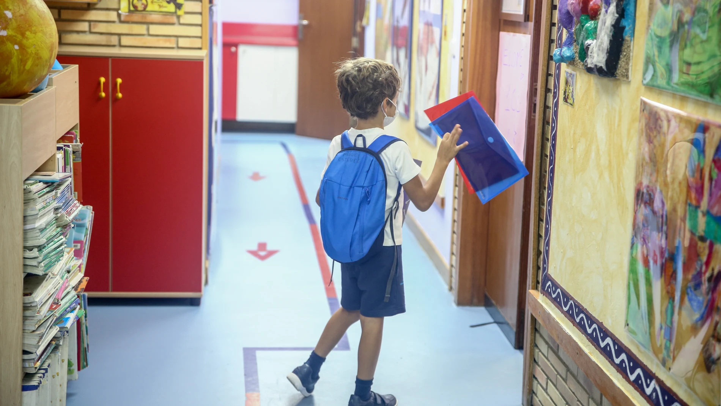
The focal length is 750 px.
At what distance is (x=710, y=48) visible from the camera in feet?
5.00

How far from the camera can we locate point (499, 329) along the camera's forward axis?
3.89m

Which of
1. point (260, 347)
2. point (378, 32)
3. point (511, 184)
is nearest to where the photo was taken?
point (511, 184)

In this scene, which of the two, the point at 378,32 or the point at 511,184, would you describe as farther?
the point at 378,32

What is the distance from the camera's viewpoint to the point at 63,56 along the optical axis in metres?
3.59

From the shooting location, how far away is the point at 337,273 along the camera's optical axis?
15.4 feet

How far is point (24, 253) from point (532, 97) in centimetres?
218

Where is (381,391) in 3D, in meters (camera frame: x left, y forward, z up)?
(-0.09, 3.14, -0.79)

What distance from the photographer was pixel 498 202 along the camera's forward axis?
3967 mm

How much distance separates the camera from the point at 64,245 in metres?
2.55

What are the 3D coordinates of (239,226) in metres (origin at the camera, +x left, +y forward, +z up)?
(0.91, 5.65, -0.18)

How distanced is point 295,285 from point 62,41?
1.83 metres

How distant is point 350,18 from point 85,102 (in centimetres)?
610

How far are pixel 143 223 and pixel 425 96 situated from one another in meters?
2.12

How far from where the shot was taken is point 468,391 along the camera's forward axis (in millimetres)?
3182

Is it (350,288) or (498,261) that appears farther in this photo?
(498,261)

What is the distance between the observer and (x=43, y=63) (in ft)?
7.41

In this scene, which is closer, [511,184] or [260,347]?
[511,184]

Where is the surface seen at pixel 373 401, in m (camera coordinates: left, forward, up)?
(-0.05, 2.93, -0.78)

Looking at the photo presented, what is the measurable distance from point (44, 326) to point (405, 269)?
2.78 m

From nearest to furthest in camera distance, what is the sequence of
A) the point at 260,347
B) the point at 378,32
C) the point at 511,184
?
the point at 511,184
the point at 260,347
the point at 378,32

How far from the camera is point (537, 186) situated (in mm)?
2639

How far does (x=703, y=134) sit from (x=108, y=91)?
2917mm
